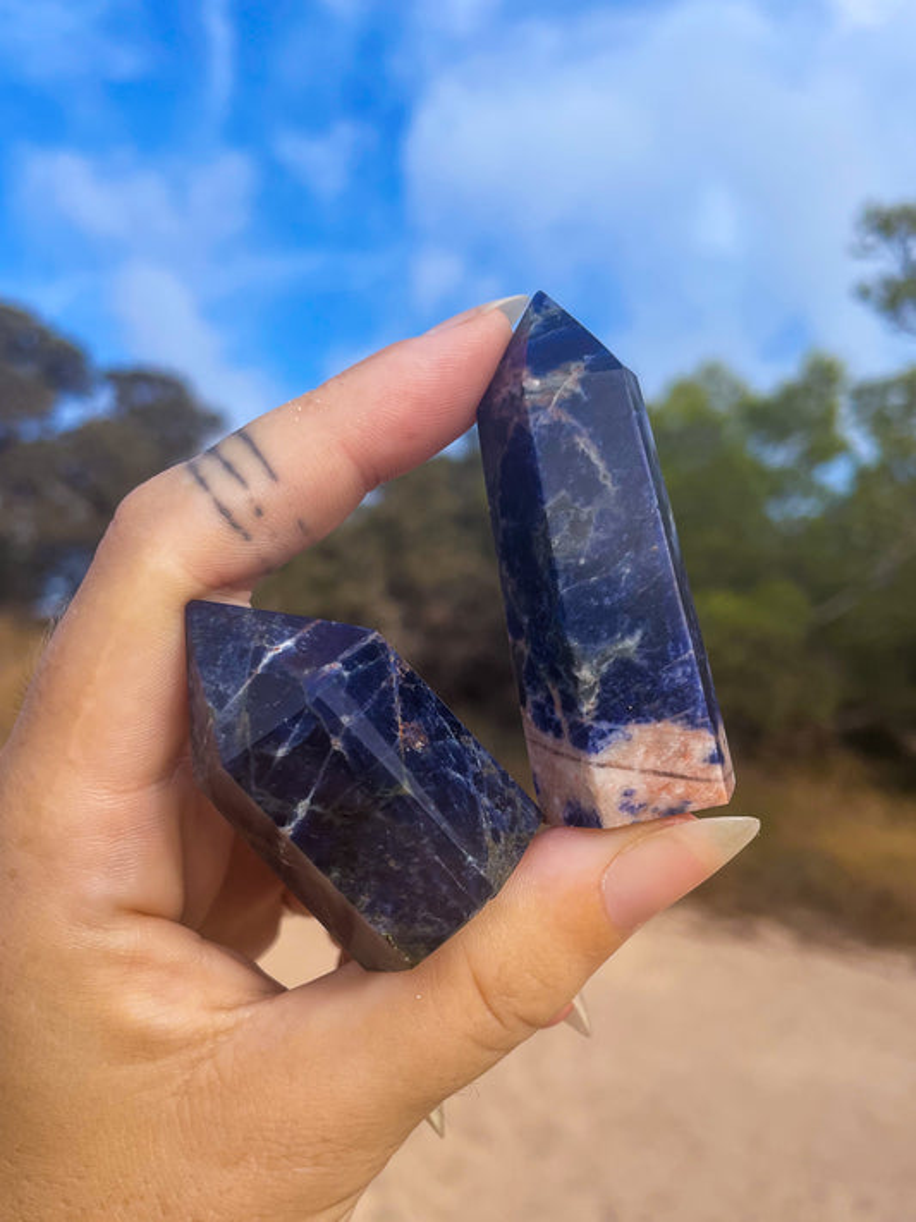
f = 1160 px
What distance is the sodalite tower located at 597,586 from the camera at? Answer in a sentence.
In this image, the depth of the sodalite tower located at 597,586 is roughly 0.159 m.
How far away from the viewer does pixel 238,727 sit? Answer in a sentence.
As far as I can tell, pixel 238,727 is 0.143 m from the camera.
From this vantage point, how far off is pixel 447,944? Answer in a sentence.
Pixel 447,944 is at a depth of 0.149 m.
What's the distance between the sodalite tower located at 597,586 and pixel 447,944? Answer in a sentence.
The distance of the sodalite tower located at 597,586 from pixel 447,944 is about 0.051 m.
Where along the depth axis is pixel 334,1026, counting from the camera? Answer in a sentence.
Pixel 334,1026 appears at a camera distance of 0.146 m.
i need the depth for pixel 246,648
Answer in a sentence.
As far as I can tell, pixel 246,648 is 0.147 m from the camera.
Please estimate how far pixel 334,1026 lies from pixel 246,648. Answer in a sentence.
Pixel 246,648 lies at a distance from pixel 334,1026 of about 0.049 m.
